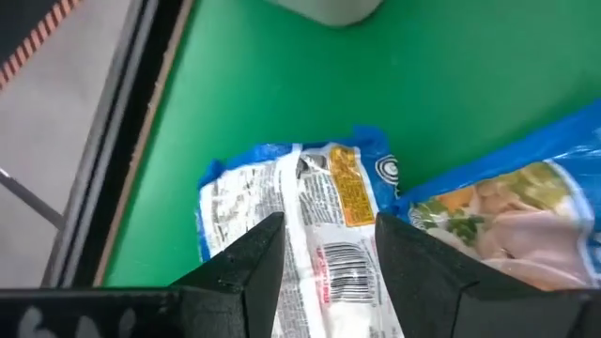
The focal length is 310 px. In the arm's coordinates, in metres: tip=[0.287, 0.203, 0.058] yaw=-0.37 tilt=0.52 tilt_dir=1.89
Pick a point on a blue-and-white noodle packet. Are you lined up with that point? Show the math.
Blue-and-white noodle packet: at (318, 207)
Spot straight below the gripper: (349, 216)
Error right in the image ≈ -0.014 m
Error up in the image ≈ 0.003 m
Image right, in the arm's axes = (cos(yaw), sin(yaw)) = (cos(-0.37), sin(-0.37)) = (0.932, -0.362)
Image up, in the arm's axes = (-sin(yaw), cos(yaw)) = (0.362, 0.932)
Move = error right × image right + error up × image up = -0.014 × (0.932, -0.362) + 0.003 × (0.362, 0.932) = (-0.012, 0.008) m
New position = tip + move = (0.287, 0.203) + (-0.012, 0.008) = (0.275, 0.211) m
Distance to move = √((-0.012)² + 0.008²) = 0.014 m
Lined up (within 0.02 m)? 0.014 < 0.02, so yes
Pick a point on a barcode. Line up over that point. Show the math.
Barcode: at (331, 265)
Spot straight below the gripper: (349, 216)
Error right in the image ≈ -0.009 m
Error up in the image ≈ -0.024 m
Image right, in the arm's axes = (cos(yaw), sin(yaw)) = (cos(-0.37), sin(-0.37)) = (0.932, -0.362)
Image up, in the arm's axes = (-sin(yaw), cos(yaw)) = (0.362, 0.932)
Move = error right × image right + error up × image up = -0.009 × (0.932, -0.362) + (-0.024) × (0.362, 0.932) = (-0.017, -0.019) m
New position = tip + move = (0.287, 0.203) + (-0.017, -0.019) = (0.270, 0.184) m
Distance to move = √((-0.017)² + (-0.019)²) = 0.025 m
Lined up to begin with (within 0.02 m)? 0.025 ≥ 0.02, so no
